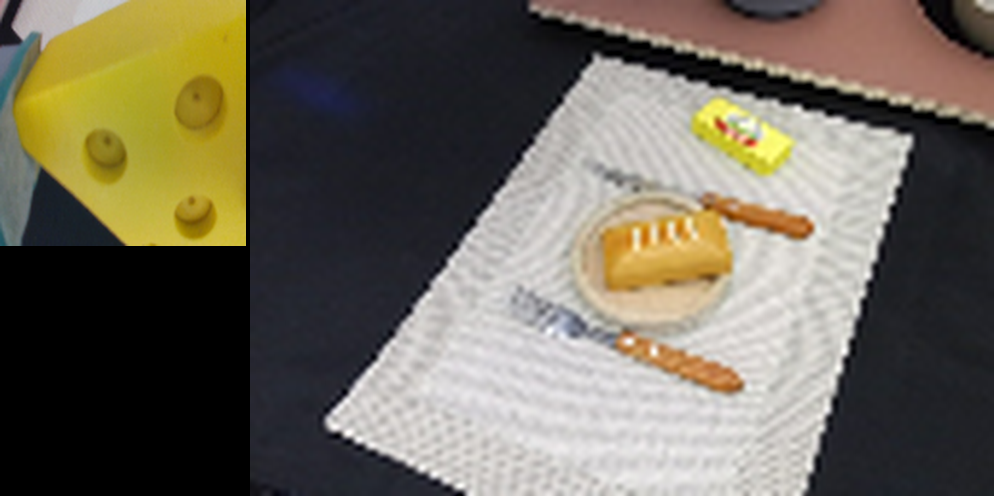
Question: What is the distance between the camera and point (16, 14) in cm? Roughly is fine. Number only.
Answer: 21

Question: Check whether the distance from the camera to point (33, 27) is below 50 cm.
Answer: Yes.

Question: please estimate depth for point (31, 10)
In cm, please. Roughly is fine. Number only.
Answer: 21

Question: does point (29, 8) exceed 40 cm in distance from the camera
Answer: No.

